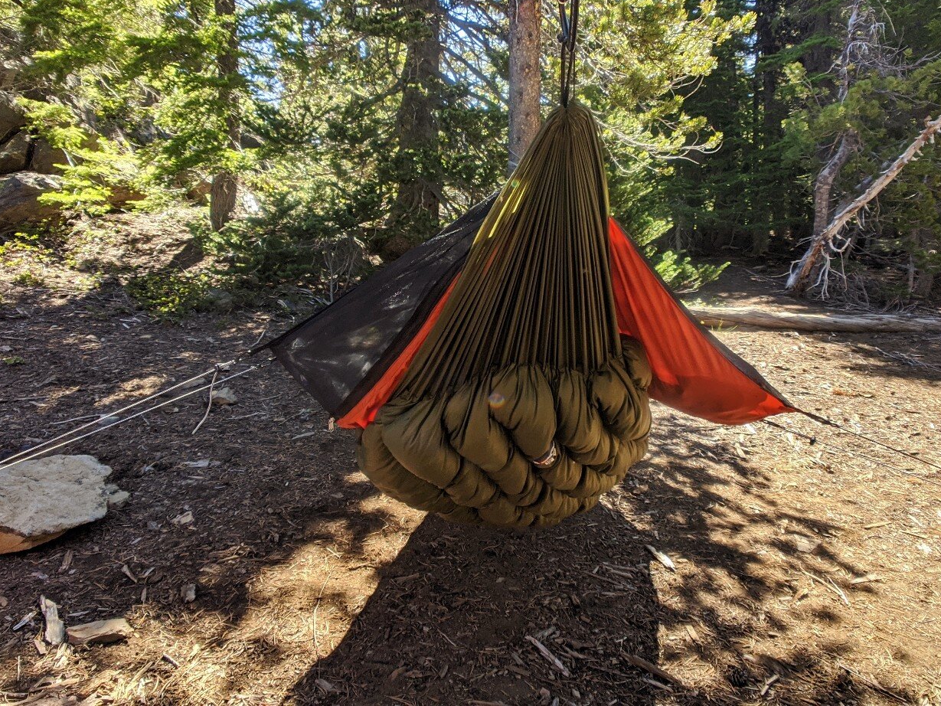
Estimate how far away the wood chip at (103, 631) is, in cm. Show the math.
Edges: (66, 637), (133, 628)
True size ≈ 21.6 cm
Size in pixels = √((133 − 66)² + (637 − 628)²) = 68 px
Focal length ≈ 560 px
Depth = focal length × true size ÷ size in pixels = 560 × 21.6 ÷ 68 = 177.9 cm
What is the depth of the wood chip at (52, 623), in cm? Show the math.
Edges: (44, 596), (51, 645)
True size ≈ 16.0 cm
Size in pixels = √((51 − 44)² + (645 − 596)²) = 49 px
Depth = focal length × true size ÷ size in pixels = 560 × 16.0 ÷ 49 = 182.9 cm
